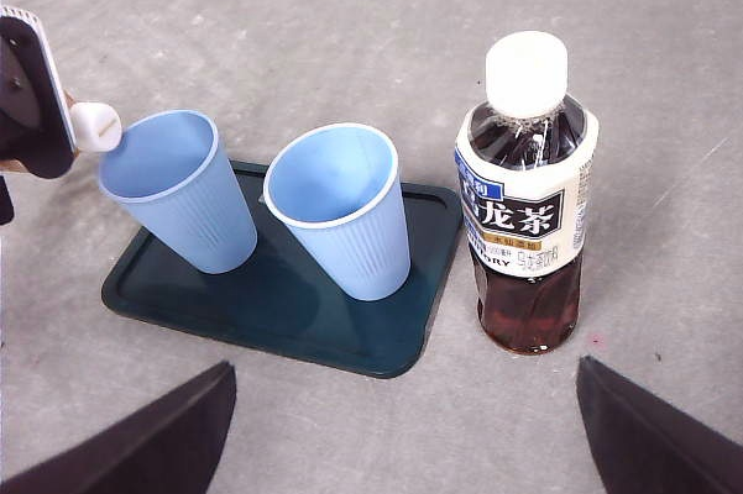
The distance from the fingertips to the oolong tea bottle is 129 mm.
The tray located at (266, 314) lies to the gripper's left.
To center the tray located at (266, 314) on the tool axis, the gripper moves 102 mm left and 124 mm down.
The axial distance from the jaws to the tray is 259 mm.
